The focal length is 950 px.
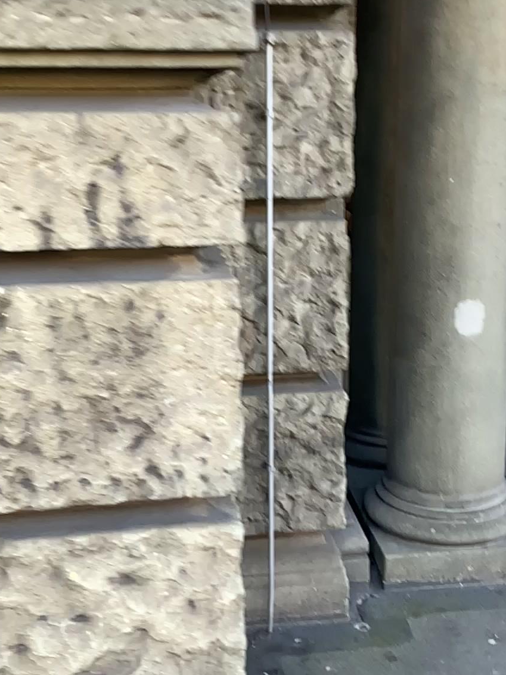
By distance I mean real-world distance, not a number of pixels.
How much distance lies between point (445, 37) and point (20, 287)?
1679mm

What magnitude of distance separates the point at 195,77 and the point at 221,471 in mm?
760

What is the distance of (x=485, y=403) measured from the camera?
10.2ft

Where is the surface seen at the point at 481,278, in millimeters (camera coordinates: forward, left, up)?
(3001, -730, 188)

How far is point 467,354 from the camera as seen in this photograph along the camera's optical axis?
3060 mm

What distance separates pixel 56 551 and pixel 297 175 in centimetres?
124

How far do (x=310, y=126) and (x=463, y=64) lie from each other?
1.96 feet

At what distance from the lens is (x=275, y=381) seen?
275 cm

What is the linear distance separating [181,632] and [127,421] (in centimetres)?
47

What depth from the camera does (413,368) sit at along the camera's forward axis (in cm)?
313

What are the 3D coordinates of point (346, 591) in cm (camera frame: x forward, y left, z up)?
(304, -30, -82)

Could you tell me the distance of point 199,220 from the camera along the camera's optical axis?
1.76 m

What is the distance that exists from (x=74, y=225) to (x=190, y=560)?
71 cm

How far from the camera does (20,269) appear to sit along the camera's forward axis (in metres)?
1.76

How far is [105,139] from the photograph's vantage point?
171cm

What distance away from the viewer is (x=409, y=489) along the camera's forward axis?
3.29m

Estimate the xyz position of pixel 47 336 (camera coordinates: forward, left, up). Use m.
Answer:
(1.79, 0.38, 0.00)

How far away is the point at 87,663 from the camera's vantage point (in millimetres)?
1960
